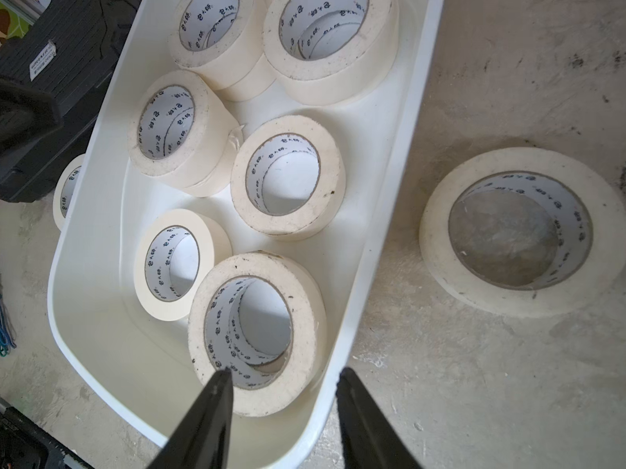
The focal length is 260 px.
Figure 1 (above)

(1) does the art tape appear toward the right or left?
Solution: left
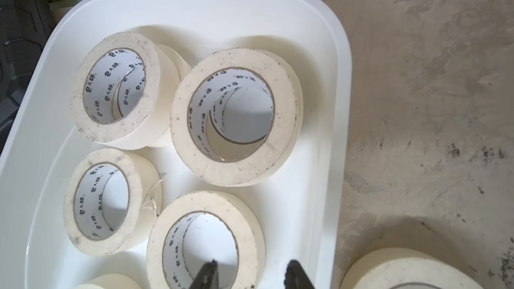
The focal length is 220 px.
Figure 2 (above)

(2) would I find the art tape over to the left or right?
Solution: left
